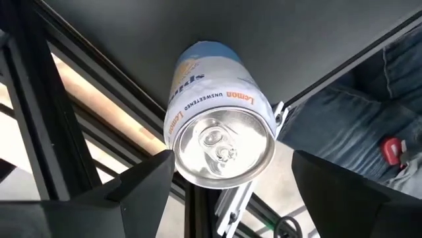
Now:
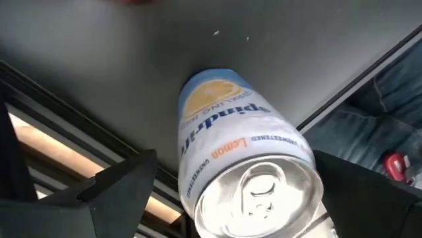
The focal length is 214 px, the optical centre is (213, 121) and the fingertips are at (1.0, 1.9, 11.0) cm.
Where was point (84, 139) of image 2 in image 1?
[103, 76]
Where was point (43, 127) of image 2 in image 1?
[73, 64]
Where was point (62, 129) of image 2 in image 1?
[87, 67]
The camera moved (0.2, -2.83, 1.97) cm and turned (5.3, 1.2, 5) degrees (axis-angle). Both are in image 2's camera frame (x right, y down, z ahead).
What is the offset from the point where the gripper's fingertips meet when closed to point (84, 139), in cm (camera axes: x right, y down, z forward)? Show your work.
Same point in image 1: (103, 76)
Lens distortion: small
Without the rotation = (103, 76) rotated by (-5.3, -1.2, -5) degrees = (96, 106)
Shift in y = 106 - 139 = -33 px
Pixels from centre = 106 - 121 = -15 px
Depth = (focal length * move down - pixels from centre * move ahead) / shift = (214 * (-2.83) - (-15) * 1.97) / (-33) = (-605.62 - (-29.55)) / (-33) = -576.07 / (-33) = 17.5 cm
Right of the camera: about -10.7 cm
Down from the camera: about 1.5 cm
From the fingertips = (right, down, depth) - fingertips = (-10.7, 1.5, 17.5) - (1.0, 1.9, 11.0) = (-11.7, -0.4, 6.5) cm
Would the fingertips close on that exact spot? no
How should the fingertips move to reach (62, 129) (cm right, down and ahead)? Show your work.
Same point in image 1: (87, 67)
Lens distortion: small
Without the rotation = (87, 67) rotated by (-5.3, -1.2, -5) degrees = (80, 98)
Shift in y = 98 - 129 = -31 px
Pixels from centre = 98 - 121 = -23 px
Depth = (focal length * move down - pixels from centre * move ahead) / shift = (214 * (-2.83) - (-23) * 1.97) / (-31) = (-605.62 - (-45.31)) / (-31) = -560.31 / (-31) = 18.1 cm
Right of the camera = (x - centre x) * depth / focal length = (62 - 213) * 18.1 / 214 = -12.8 cm
Down from the camera = (y - centre y) * depth / focal length = (129 - 121) * 18.1 / 214 = 0.7 cm
From the fingertips = (right, down, depth) - fingertips = (-12.8, 0.7, 18.1) - (1.0, 1.9, 11.0) = (-13.8, -1.2, 7.1) cm
Would the fingertips close on that exact spot? no
